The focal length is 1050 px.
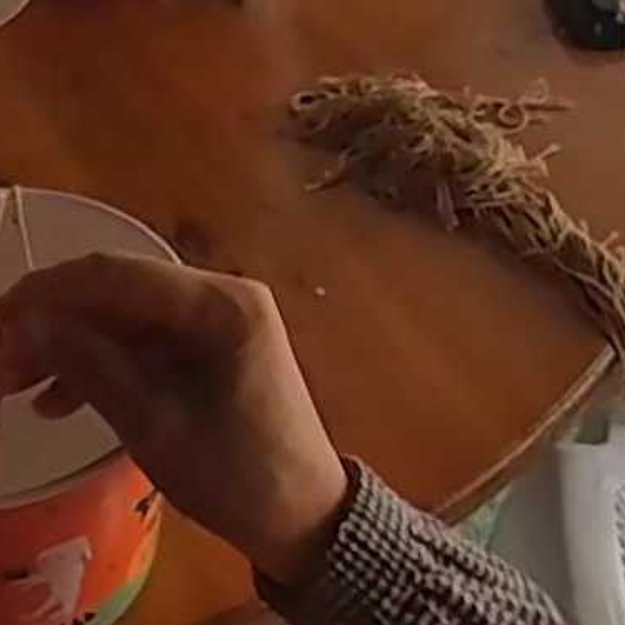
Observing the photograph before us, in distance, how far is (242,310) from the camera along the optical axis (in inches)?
12.32

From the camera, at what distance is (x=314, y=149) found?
0.720 meters

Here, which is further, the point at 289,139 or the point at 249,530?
the point at 289,139

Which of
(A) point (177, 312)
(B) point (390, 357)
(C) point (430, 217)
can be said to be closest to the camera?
(A) point (177, 312)

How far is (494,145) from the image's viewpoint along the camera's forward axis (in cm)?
70.8

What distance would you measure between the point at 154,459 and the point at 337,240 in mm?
351

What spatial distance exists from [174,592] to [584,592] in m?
0.527

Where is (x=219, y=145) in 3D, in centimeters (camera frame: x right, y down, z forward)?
(-6.4, -11.5, 71.4)

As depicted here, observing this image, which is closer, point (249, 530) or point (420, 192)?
point (249, 530)

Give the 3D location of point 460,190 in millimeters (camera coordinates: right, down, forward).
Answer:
(94, -79, 686)

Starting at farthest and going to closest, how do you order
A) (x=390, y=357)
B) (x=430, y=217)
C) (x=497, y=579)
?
1. (x=430, y=217)
2. (x=390, y=357)
3. (x=497, y=579)

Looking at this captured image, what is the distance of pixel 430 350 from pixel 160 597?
20.7 centimetres

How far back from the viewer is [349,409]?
22.48 inches

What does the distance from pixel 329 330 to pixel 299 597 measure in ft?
0.940

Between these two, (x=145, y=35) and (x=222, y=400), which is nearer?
(x=222, y=400)

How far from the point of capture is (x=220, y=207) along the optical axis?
666 mm

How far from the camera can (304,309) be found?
2.022 ft

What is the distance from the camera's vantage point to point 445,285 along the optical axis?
0.634m

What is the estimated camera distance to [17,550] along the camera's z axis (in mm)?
375

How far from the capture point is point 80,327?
1.021ft

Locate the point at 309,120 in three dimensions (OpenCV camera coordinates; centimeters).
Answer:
(-0.2, -13.6, 74.3)

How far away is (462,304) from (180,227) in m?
0.178

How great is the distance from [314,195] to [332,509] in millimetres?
377
